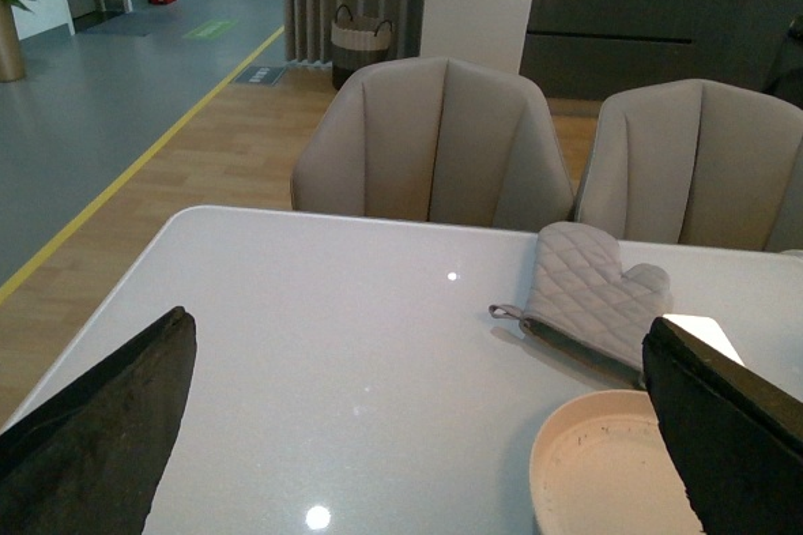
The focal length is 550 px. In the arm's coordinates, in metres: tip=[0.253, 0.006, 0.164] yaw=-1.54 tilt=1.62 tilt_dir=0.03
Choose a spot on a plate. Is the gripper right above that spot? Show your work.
Plate: pixel (604, 477)
Going straight down, the gripper lands: below the image
Offset right in the image ~ 0.198 m
Offset up in the image ~ 0.213 m
Image right, in the arm's axes = (cos(yaw), sin(yaw)) = (cos(-1.54), sin(-1.54)) = (0.031, -1.000)
Image up, in the arm's axes = (-sin(yaw), cos(yaw)) = (1.000, 0.031)
Move = offset right * image right + offset up * image up = 0.198 * (0.031, -1.000) + 0.213 * (1.000, 0.031) = (0.219, -0.191) m
Target = tip + move = (0.253, 0.006) + (0.219, -0.191) = (0.472, -0.185) m
Distance to move = sqrt(0.219**2 + (-0.191)**2) = 0.291 m
Lined up (within 0.02 m)? 0.291 >= 0.02, so no
